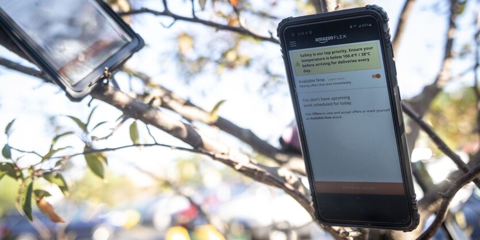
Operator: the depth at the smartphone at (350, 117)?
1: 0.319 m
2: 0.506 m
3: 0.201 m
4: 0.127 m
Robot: 2
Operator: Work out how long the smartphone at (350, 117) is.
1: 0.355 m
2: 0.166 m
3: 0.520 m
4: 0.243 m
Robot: 2
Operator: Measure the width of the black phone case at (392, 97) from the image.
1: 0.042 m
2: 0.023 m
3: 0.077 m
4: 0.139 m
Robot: 3
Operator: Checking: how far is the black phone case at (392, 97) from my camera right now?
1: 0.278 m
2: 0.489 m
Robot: 2
